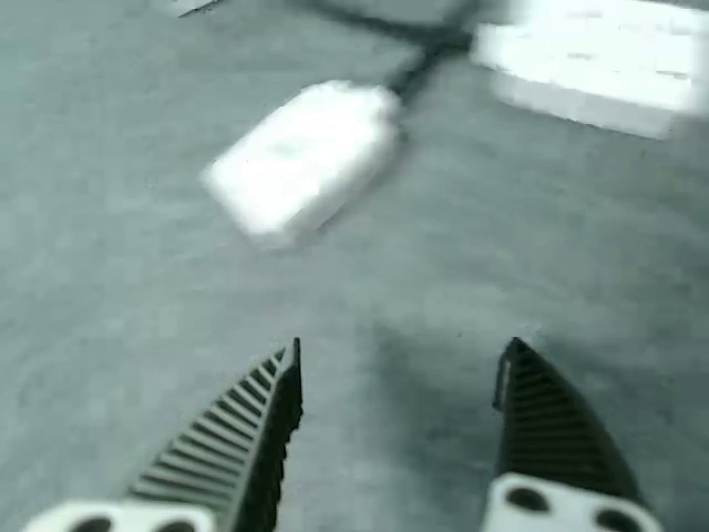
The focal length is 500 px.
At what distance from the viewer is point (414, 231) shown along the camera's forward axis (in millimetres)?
157

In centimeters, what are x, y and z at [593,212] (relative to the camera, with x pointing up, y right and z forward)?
(1.6, 7.0, 14.6)

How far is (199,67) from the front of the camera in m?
0.19

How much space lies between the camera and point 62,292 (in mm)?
182

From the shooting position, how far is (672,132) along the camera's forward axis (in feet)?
0.47

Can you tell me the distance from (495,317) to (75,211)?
0.509 feet

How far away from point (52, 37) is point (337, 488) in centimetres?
21.1

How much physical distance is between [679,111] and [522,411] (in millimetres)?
93

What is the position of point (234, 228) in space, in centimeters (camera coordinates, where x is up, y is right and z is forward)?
(1.3, -4.0, 17.1)

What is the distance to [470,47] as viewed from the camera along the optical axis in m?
0.16

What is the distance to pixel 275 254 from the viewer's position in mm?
166

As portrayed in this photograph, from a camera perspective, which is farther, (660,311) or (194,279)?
(194,279)

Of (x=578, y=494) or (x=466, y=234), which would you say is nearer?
(x=578, y=494)

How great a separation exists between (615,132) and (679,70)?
24mm

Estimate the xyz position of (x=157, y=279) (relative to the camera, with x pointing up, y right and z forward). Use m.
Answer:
(-0.004, -0.067, 0.174)

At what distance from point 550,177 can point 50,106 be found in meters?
0.19

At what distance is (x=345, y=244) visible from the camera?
0.16 metres

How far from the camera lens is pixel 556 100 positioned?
0.15m

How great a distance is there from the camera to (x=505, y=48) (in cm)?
14.4

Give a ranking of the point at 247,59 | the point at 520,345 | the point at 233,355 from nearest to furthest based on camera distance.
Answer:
1. the point at 520,345
2. the point at 233,355
3. the point at 247,59

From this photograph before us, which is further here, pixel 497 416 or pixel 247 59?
pixel 247 59

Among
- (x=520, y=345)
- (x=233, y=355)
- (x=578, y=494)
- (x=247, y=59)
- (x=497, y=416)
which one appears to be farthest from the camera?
(x=247, y=59)

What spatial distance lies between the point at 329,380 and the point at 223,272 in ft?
0.17
